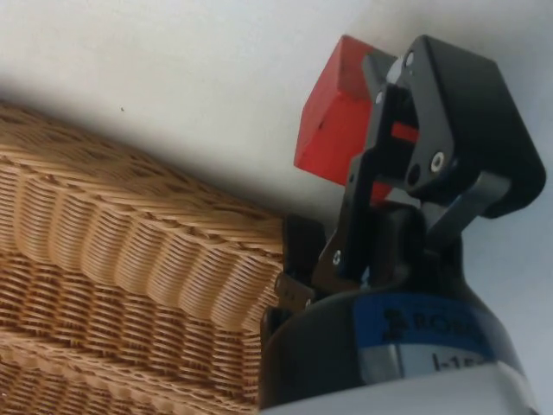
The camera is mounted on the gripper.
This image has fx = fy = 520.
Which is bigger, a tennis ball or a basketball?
A basketball
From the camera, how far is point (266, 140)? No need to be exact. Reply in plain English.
Somewhere near 303mm.
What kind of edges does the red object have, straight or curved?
Straight edges
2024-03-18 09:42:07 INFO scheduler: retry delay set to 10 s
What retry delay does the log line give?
The retry delay is 10 s.
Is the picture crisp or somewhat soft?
The picture is somewhat soft, with fine details a little blurred.
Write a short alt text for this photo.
Robot gripper beside a wicker basket
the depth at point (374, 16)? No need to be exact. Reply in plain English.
Around 244mm.
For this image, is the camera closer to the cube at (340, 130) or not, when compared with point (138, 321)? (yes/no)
yes
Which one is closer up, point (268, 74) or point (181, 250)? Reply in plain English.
Point (268, 74) is in front.
